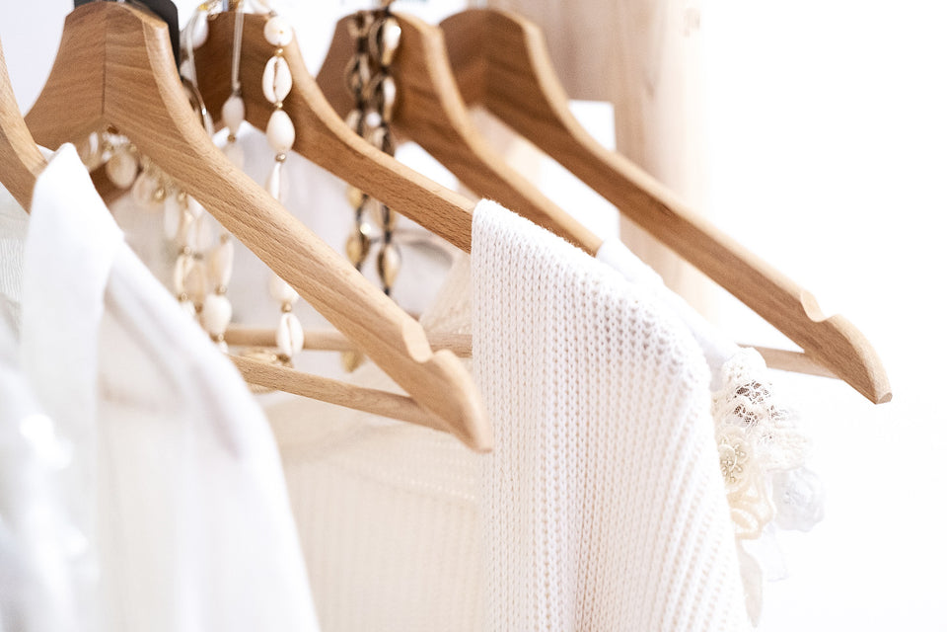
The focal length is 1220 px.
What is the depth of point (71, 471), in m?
0.327
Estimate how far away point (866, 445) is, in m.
0.508
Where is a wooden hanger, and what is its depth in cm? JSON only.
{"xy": [547, 123], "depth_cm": 53.5}
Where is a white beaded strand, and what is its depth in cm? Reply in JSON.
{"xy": [275, 177], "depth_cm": 46.7}
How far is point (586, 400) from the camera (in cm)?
36.4
